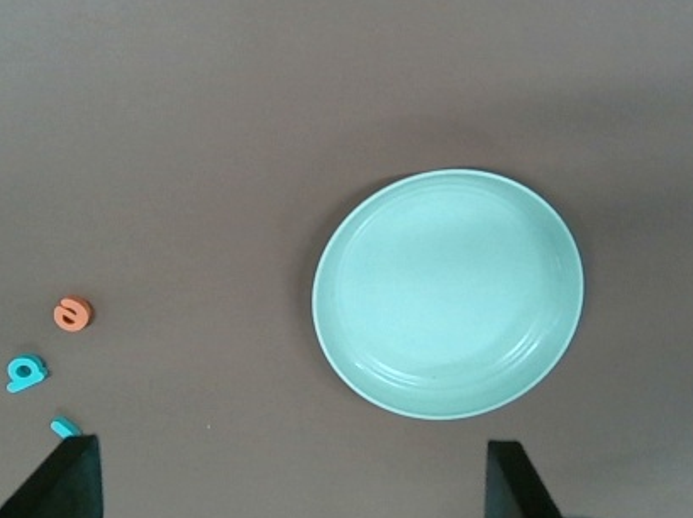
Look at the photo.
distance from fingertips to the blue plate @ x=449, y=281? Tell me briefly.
344mm away.
